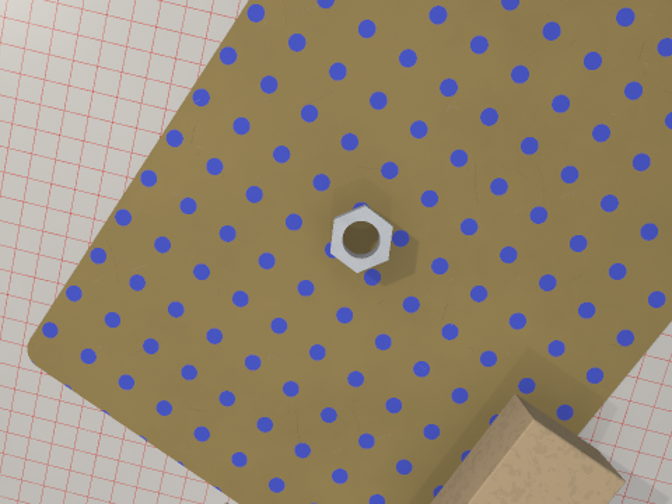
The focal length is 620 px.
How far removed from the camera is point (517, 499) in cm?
33.5

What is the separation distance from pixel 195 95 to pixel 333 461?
0.752ft

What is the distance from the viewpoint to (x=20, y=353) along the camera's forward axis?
372 mm

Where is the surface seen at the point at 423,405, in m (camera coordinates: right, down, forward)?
(0.051, 0.090, 0.370)

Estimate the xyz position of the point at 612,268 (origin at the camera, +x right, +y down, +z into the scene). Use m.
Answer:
(0.156, 0.009, 0.356)

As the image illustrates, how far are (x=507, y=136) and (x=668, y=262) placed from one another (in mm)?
115

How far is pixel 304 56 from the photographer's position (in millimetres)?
345

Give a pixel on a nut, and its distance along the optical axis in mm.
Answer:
(366, 258), 342 mm

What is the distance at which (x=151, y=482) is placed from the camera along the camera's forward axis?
381 mm

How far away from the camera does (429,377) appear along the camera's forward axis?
0.367 metres

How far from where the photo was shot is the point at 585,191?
1.151 ft

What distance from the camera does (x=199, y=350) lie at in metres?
0.368

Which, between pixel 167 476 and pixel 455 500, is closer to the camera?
pixel 455 500

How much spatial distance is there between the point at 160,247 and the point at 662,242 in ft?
0.935

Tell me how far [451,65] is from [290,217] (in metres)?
0.122

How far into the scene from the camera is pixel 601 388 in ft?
1.200
